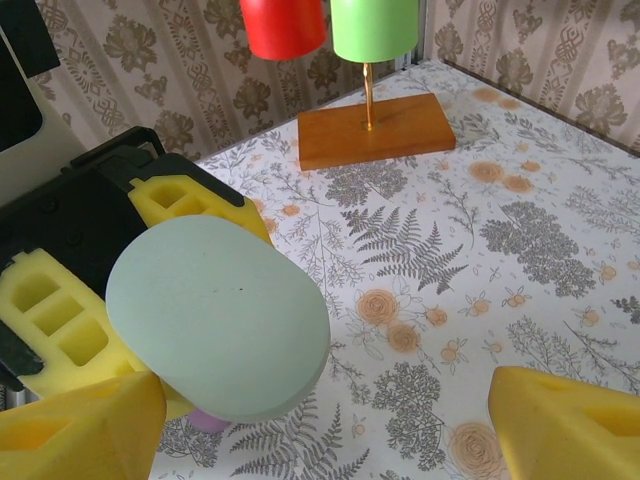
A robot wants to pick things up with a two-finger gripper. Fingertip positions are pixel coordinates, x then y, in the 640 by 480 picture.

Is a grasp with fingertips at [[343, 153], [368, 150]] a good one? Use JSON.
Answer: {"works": false, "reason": "too_narrow"}

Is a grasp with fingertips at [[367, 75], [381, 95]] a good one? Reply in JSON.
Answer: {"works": true}

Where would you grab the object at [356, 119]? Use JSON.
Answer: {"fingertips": [[356, 91], [382, 87]]}

